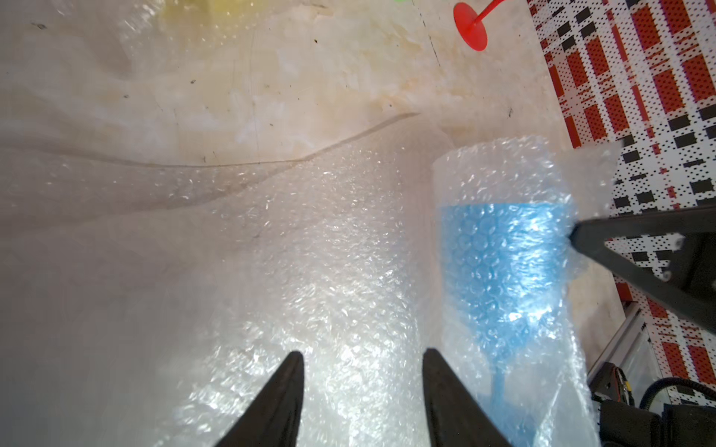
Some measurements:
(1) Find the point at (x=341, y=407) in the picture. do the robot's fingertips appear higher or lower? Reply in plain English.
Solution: The robot's fingertips are higher in the picture.
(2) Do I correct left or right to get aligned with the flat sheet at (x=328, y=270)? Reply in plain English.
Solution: For the flat sheet at (x=328, y=270), it's left.
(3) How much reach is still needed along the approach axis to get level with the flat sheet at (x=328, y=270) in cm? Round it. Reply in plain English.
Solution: About 10 cm along the axis.
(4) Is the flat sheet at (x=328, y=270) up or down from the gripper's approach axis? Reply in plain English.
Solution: Move down.
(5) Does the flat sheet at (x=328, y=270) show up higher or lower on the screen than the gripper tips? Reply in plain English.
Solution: The flat sheet at (x=328, y=270) is higher in the photo.
